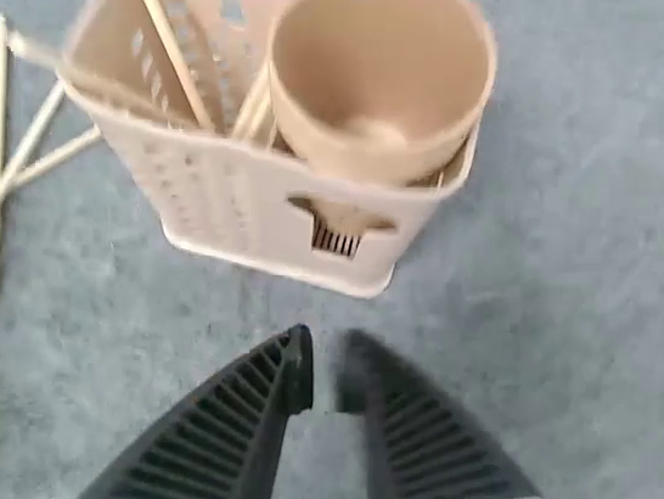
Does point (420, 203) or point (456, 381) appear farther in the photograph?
point (456, 381)

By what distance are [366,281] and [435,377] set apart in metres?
0.07

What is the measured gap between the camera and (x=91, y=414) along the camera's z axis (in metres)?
0.31

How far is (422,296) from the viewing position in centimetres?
33.3

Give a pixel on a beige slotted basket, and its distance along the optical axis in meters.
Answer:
(248, 214), 0.258 meters

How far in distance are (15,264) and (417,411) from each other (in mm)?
315

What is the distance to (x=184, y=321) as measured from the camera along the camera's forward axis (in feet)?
1.08

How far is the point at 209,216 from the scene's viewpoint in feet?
0.91

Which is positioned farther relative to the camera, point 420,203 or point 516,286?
point 516,286

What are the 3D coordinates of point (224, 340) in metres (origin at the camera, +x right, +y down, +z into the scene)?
(-0.063, 0.053, 0.323)

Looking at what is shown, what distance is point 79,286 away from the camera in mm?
335

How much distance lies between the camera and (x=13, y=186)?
356mm

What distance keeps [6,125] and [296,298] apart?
226 mm

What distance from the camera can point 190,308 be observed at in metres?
0.33

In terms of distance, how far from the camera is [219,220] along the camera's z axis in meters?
0.28

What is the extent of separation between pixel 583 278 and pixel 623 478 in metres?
0.12

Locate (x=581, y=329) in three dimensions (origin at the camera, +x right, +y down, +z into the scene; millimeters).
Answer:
(150, 48, 330)
